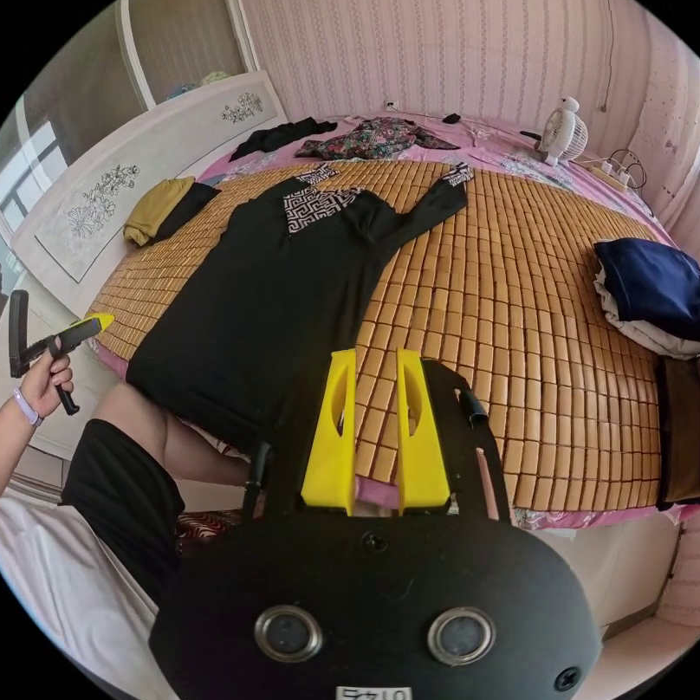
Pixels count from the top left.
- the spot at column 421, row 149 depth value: 0.682 metres
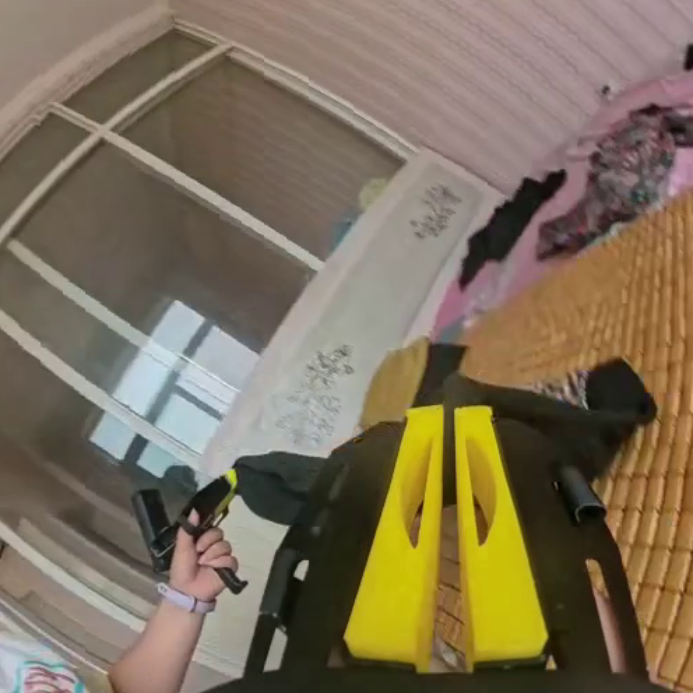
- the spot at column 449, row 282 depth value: 1.742 metres
